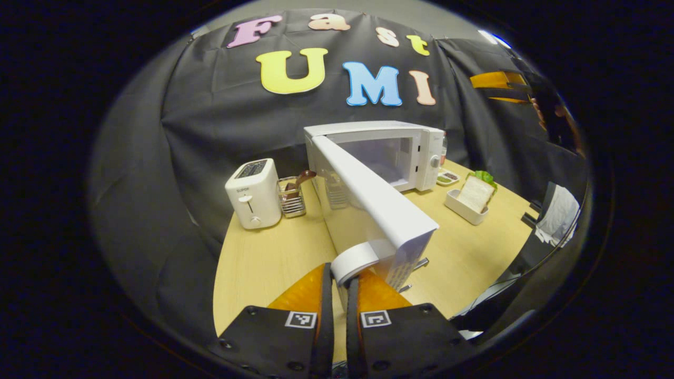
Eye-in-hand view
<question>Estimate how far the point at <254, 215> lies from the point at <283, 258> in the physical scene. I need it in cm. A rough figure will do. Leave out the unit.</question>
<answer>17</answer>
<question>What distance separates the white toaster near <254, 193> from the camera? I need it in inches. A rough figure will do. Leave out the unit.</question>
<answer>16</answer>
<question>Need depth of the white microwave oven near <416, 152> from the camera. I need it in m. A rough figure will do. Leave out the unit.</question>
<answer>0.54</answer>
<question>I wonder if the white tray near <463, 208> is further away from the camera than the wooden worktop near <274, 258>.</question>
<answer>Yes</answer>
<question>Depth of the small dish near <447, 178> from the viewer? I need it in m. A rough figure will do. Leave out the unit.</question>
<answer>0.68</answer>
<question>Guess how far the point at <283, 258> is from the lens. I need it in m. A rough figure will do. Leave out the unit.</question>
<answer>0.38</answer>
